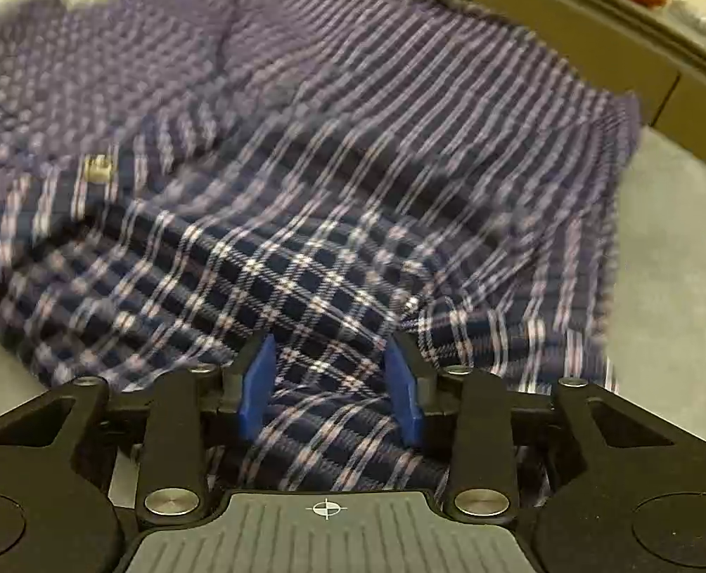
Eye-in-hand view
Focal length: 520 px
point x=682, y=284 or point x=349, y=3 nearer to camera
point x=682, y=284
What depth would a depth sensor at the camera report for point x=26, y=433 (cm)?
6.9
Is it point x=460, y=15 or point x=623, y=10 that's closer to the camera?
point x=460, y=15
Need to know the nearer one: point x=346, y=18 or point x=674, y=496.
point x=674, y=496
